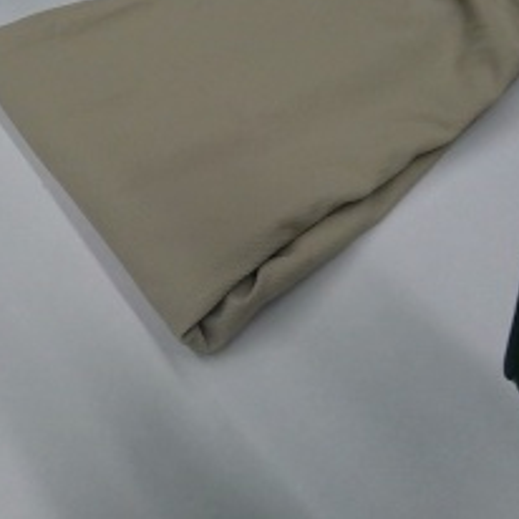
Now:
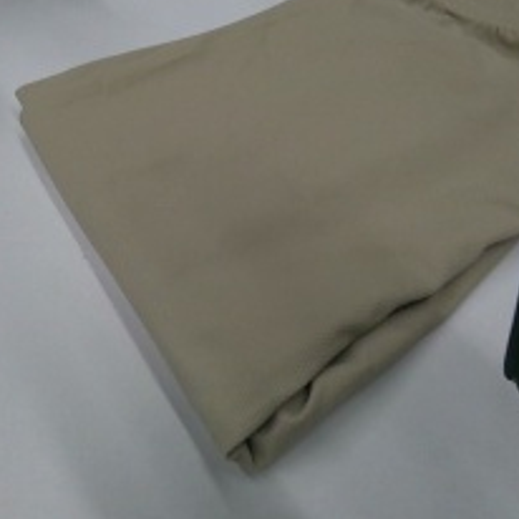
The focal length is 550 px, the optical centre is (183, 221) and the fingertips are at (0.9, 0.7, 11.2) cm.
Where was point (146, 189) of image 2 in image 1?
[100, 120]
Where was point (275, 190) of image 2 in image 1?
[221, 115]
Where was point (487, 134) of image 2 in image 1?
[413, 63]
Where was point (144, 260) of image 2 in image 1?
[100, 180]
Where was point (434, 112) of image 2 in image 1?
[366, 46]
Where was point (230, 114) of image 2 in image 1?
[178, 53]
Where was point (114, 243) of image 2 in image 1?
[71, 167]
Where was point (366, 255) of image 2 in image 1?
[305, 166]
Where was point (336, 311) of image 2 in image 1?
[278, 209]
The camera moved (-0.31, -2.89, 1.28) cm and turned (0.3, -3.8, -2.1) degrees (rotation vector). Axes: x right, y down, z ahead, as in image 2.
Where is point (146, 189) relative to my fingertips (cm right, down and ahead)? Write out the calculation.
Same point in image 1: (100, 120)
Lens distortion: small
Without the rotation = (100, 120) rotated by (-0.3, 3.8, 2.1) degrees = (141, 121)
Disparity in y = 121 - 189 = -68 px
Pixels from centre = 121 - 221 = -100 px
Depth = (focal length × move down - pixels from centre × move ahead) / disparity = (550 × (-2.89) - (-100) × 1.28) / (-68) = (-1589.5 - (-128)) / (-68) = -1461.5 / (-68) = 21.5 cm
Right of the camera = (x - centre x) × depth / focal length = (146 - 183) × 21.5 / 550 = -1.4 cm
Down from the camera = (y - centre y) × depth / focal length = (189 - 221) × 21.5 / 550 = -1.3 cm
From the fingertips = (right, down, depth) - fingertips = (-1.4, -1.3, 21.5) - (0.9, 0.7, 11.2) = (-2.3, -2.0, 10.3) cm
If I closed now, would that point be between the fingertips? no
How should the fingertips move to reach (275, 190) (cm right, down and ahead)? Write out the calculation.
Same point in image 1: (221, 115)
Lens distortion: small
Without the rotation = (221, 115) rotated by (-0.3, 3.8, 2.1) degrees = (262, 119)
Disparity in y = 119 - 190 = -71 px
Pixels from centre = 119 - 221 = -102 px
Depth = (focal length × move down - pixels from centre × move ahead) / disparity = (550 × (-2.89) - (-102) × 1.28) / (-71) = (-1589.5 - (-130.56)) / (-71) = -1458.94 / (-71) = 20.5 cm
Right of the camera = (x - centre x) × depth / focal length = (275 - 183) × 20.5 / 550 = 3.4 cm
Down from the camera = (y - centre y) × depth / focal length = (190 - 221) × 20.5 / 550 = -1.2 cm
From the fingertips = (right, down, depth) - fingertips = (3.4, -1.2, 20.5) - (0.9, 0.7, 11.2) = (2.5, -1.9, 9.3) cm
If I closed now, would that point be between the fingertips? no
